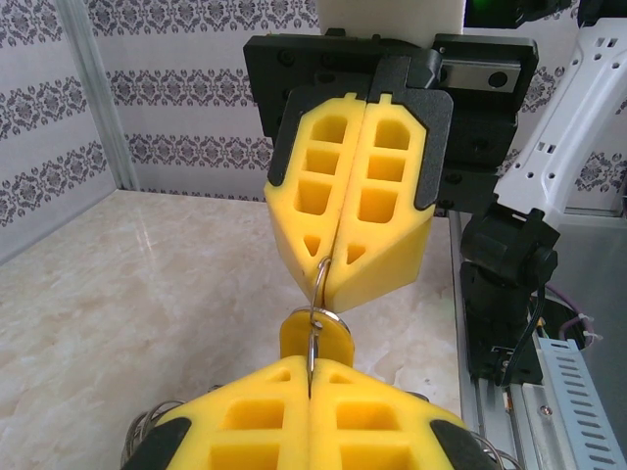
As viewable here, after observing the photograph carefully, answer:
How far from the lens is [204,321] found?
1.617ft

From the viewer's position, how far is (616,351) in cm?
42.0

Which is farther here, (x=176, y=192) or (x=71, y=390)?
(x=176, y=192)

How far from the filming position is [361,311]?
0.493 metres

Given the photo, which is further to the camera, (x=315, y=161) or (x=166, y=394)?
(x=166, y=394)

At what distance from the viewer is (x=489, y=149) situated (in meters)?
0.148

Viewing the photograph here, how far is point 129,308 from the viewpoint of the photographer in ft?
1.708

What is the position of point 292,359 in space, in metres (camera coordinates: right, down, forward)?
(-0.003, 0.028, 0.088)

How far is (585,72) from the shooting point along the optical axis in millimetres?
357

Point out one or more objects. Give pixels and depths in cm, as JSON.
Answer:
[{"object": "tiny yellow key", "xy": [335, 345], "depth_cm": 10.3}]

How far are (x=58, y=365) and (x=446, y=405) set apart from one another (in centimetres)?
43.1

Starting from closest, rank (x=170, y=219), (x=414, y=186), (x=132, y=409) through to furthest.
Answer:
(x=414, y=186), (x=132, y=409), (x=170, y=219)

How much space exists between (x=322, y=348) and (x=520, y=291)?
1.246ft

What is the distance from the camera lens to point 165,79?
77.0cm

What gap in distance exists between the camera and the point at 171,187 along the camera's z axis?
907 millimetres

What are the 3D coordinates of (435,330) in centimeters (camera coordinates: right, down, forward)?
(15.4, 11.0, 45.9)

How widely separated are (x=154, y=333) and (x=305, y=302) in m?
0.195

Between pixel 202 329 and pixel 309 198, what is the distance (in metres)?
0.404
